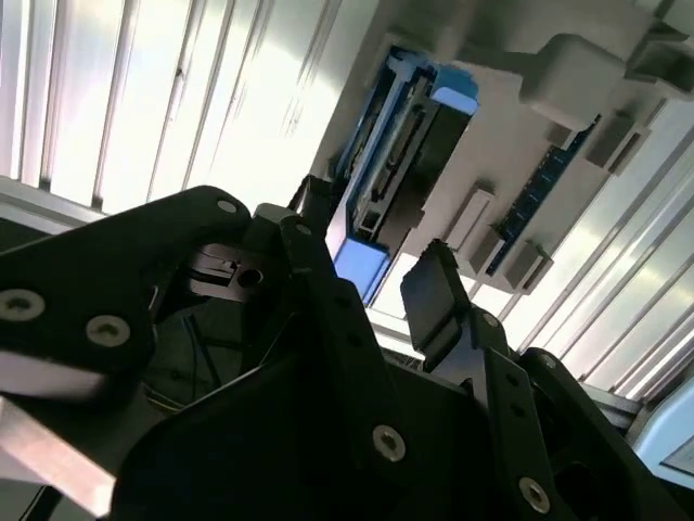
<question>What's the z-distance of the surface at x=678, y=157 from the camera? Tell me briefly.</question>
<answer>The estimated depth of the surface at x=678, y=157 from the camera is 32.7 cm.</answer>
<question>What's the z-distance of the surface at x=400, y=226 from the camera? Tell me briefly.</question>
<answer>The estimated depth of the surface at x=400, y=226 from the camera is 18.1 cm.</answer>
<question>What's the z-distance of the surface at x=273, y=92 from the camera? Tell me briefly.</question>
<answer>The estimated depth of the surface at x=273, y=92 from the camera is 30.2 cm.</answer>
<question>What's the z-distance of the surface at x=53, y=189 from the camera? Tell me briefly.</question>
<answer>The estimated depth of the surface at x=53, y=189 from the camera is 33.2 cm.</answer>
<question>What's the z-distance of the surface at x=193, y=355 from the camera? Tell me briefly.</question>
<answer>The estimated depth of the surface at x=193, y=355 from the camera is 132.8 cm.</answer>
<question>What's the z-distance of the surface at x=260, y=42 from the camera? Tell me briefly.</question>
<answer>The estimated depth of the surface at x=260, y=42 from the camera is 28.6 cm.</answer>
